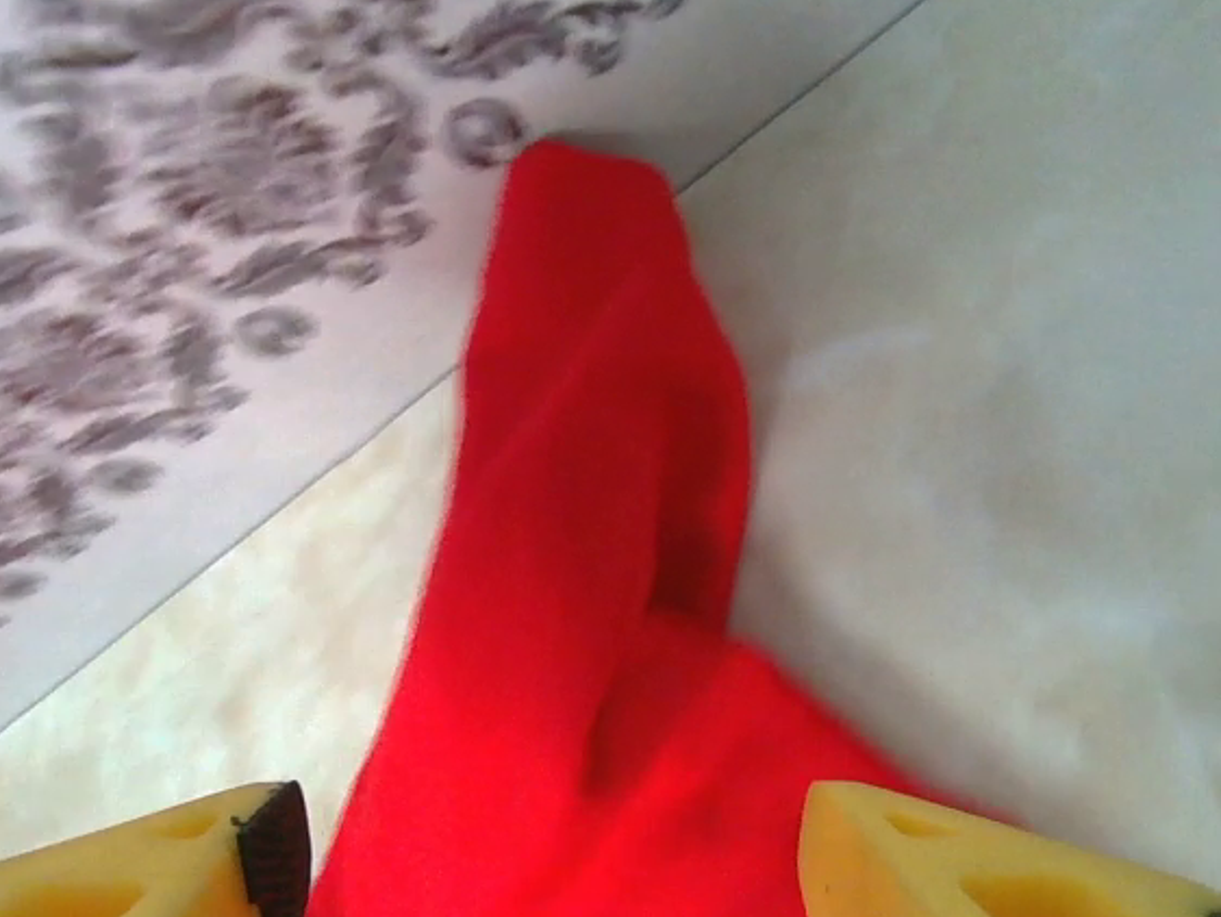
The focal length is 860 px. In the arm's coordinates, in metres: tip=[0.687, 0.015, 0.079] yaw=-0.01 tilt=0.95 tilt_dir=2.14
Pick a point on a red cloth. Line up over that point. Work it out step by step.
Red cloth: at (570, 839)
Spot straight below the gripper: (753, 805)
Offset right in the image ≈ -0.028 m
Offset up in the image ≈ -0.005 m
Image right, in the arm's axes = (cos(yaw), sin(yaw)) = (cos(-0.01), sin(-0.01)) = (1.000, -0.010)
Image up, in the arm's axes = (-sin(yaw), cos(yaw)) = (0.010, 1.000)
Move = offset right × image right + offset up × image up = -0.028 × (1.000, -0.010) + (-0.005) × (0.010, 1.000) = (-0.028, -0.005) m
Goal = tip + move = (0.687, 0.015) + (-0.028, -0.005) = (0.659, 0.010) m
Distance to move = √((-0.028)² + (-0.005)²) = 0.028 m
Lined up before moving (within 0.02 m)? 0.028 ≥ 0.02, so no
